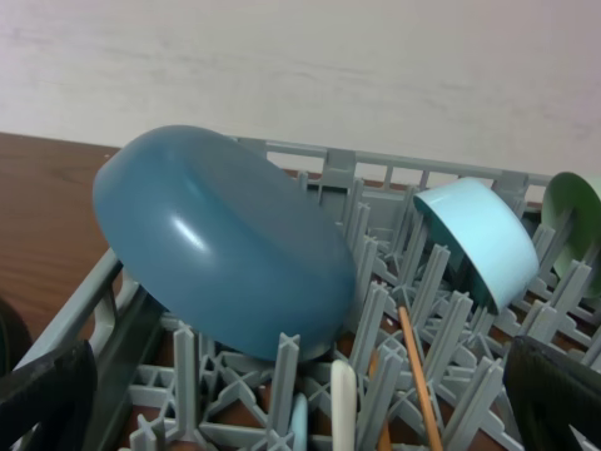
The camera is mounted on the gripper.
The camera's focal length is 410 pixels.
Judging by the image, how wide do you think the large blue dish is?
174mm.

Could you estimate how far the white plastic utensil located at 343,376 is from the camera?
266mm.

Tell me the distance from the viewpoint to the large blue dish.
211mm.

